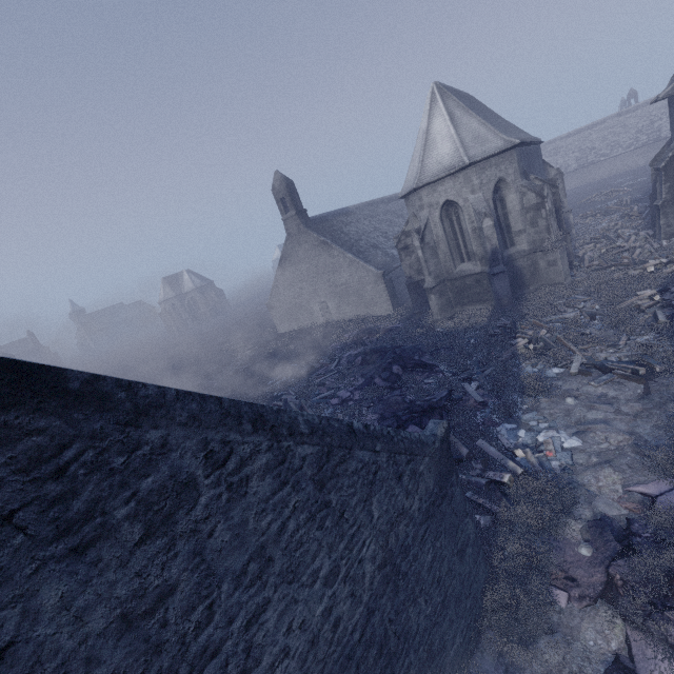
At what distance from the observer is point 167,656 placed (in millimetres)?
2271

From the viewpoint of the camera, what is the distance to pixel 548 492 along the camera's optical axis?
22.7 ft

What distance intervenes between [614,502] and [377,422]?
6.41 meters

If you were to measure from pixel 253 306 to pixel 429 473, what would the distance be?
67.0 metres

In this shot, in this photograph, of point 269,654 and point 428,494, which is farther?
point 428,494

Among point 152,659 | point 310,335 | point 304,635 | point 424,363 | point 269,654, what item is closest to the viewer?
point 152,659

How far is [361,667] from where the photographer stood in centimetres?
360

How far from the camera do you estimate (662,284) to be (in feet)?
43.9

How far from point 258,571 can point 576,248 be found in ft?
93.4

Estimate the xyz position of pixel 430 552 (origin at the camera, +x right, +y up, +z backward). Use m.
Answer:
(1.31, -3.04, -4.75)

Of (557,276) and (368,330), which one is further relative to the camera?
(368,330)

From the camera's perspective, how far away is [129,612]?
2135mm

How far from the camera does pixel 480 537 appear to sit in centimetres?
668

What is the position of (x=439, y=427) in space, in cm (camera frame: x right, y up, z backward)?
(165, -145, -541)

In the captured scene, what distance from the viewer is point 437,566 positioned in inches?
192

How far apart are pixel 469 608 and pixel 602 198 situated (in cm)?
4664

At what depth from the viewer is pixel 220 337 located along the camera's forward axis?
1818 inches

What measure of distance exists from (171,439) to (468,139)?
19.5m

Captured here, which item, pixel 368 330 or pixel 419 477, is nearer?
pixel 419 477

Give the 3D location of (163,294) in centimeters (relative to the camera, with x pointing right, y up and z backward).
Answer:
(-3730, 918, -7256)

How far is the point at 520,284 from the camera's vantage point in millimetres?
18250

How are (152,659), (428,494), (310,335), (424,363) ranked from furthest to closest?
1. (310,335)
2. (424,363)
3. (428,494)
4. (152,659)

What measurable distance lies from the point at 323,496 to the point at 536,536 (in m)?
5.34
